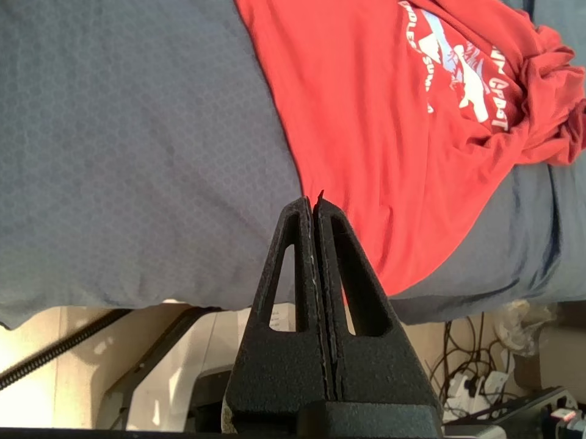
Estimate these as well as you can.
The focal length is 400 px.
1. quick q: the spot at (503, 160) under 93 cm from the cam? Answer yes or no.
yes
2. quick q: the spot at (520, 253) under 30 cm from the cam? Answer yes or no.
no
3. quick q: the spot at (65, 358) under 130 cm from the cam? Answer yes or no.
yes
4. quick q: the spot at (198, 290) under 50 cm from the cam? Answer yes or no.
yes
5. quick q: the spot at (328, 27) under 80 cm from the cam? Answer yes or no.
yes
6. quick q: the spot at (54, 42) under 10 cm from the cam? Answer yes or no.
no
